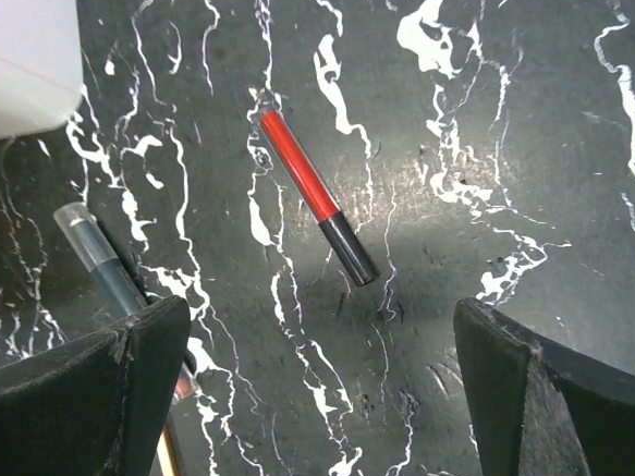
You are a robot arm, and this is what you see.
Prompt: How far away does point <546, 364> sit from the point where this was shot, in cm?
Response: around 8.6 cm

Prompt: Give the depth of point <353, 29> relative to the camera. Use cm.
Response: around 24.9 cm

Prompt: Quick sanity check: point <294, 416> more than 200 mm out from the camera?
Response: yes

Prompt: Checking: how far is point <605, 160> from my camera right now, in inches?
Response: around 9.0 in

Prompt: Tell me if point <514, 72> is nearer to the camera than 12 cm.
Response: no

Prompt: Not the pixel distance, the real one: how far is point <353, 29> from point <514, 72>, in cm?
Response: around 8.6 cm

